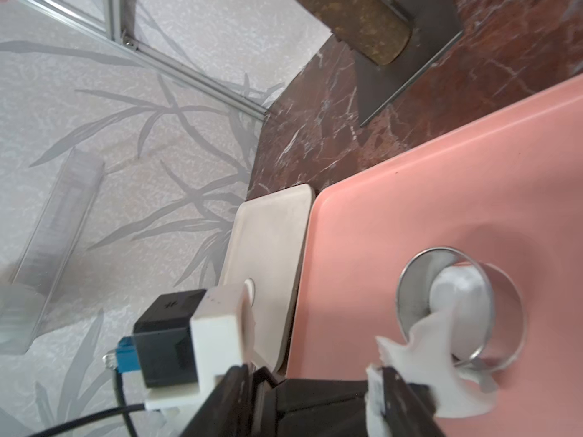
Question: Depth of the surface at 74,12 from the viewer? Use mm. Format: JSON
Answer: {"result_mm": 660}

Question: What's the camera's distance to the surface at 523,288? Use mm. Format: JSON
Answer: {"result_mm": 164}

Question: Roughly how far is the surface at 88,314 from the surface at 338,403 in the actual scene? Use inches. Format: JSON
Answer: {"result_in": 26.7}

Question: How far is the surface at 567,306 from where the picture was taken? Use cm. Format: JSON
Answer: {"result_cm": 14.4}

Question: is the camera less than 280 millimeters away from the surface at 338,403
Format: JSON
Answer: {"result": true}

